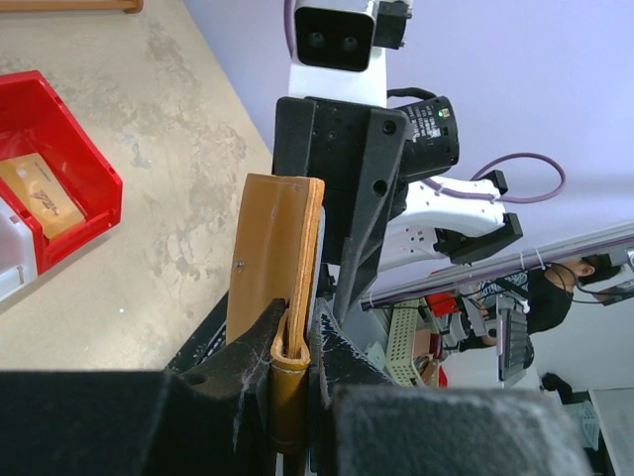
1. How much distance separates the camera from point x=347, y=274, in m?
0.189
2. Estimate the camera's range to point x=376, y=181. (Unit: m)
0.209
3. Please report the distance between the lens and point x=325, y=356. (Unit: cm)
8.8
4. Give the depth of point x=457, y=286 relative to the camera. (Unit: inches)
37.1
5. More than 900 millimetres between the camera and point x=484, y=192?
no
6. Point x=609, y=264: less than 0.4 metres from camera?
no
